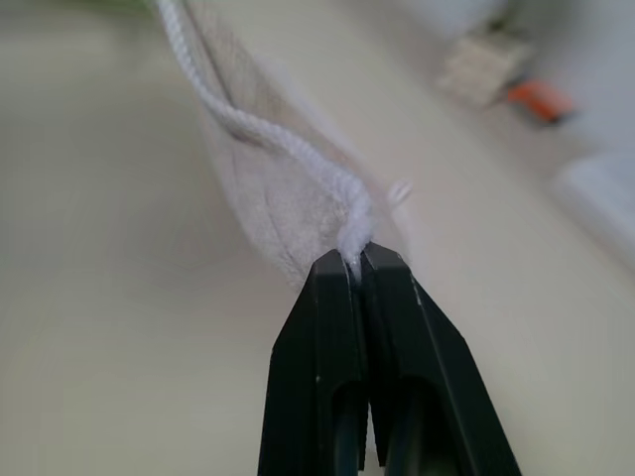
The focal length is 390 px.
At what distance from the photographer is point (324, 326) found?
6.5 cm

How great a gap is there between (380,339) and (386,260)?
1.9 cm

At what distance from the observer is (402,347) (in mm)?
61

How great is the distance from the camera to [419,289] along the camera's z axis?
0.071 meters

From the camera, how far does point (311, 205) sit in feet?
0.360

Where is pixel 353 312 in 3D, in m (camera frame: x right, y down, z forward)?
(0.007, 0.014, 0.071)

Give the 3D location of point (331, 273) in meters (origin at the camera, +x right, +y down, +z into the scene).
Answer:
(0.004, 0.007, 0.077)

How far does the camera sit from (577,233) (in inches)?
14.89

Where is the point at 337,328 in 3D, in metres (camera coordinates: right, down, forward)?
(0.004, 0.015, 0.065)

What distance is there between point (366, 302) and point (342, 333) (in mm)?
11

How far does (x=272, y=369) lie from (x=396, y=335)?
0.021 m

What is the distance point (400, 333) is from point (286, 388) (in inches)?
0.78

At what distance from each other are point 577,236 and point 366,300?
1.278 ft

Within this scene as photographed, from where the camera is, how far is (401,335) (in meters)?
0.063

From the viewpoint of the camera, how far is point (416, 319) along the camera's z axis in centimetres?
6.5

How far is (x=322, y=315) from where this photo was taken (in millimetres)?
67

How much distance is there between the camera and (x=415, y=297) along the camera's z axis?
0.226 ft
